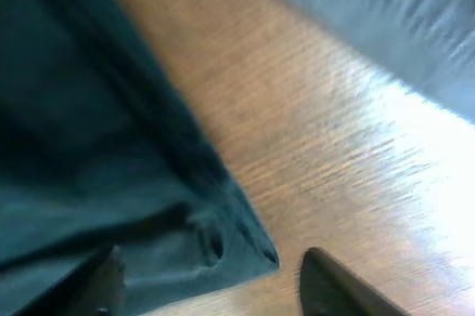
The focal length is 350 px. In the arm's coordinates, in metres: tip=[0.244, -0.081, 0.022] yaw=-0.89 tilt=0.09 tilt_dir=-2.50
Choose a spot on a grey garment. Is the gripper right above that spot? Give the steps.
Grey garment: pixel (444, 8)
Going straight down, the gripper lands at: (211, 189)
Offset right in the image ≈ 0.053 m
Offset up in the image ≈ 0.064 m
Image right, in the arm's axes = (cos(yaw), sin(yaw)) = (cos(-0.89), sin(-0.89)) = (0.629, -0.777)
Image up, in the arm's axes = (-sin(yaw), cos(yaw)) = (0.777, 0.629)
Move = offset right · image right + offset up · image up = 0.053 · (0.629, -0.777) + 0.064 · (0.777, 0.629) = (0.083, -0.001) m
Target = tip + move = (0.244, -0.081) + (0.083, -0.001) = (0.327, -0.082) m
Distance to move = √(0.083² + (-0.001)²) = 0.083 m
Lined up (within 0.02 m)? 0.083 ≥ 0.02, so no
